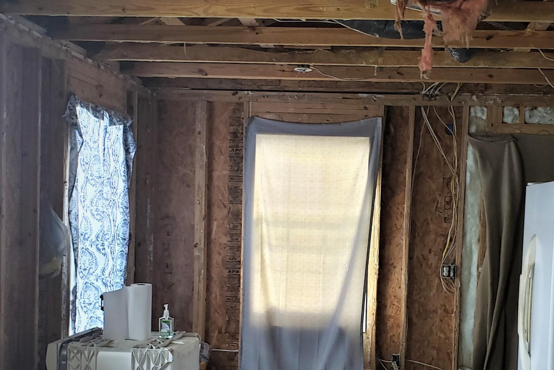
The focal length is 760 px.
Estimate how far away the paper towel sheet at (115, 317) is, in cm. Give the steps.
Edges: (114, 290), (115, 340)
Actual size ≈ 25.7 cm
Size in pixels = sqrt((115 - 114)^2 + (340 - 290)^2) = 50 px
Distance from the camera = focal length * actual size / size in pixels = 760 * 25.7 / 50 = 390.6 cm
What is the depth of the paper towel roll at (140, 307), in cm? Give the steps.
Edges: (139, 283), (139, 339)
Actual size ≈ 29.4 cm
Size in pixels = 339 - 283 = 56 px
Distance from the camera = focal length * actual size / size in pixels = 760 * 29.4 / 56 = 399.0 cm
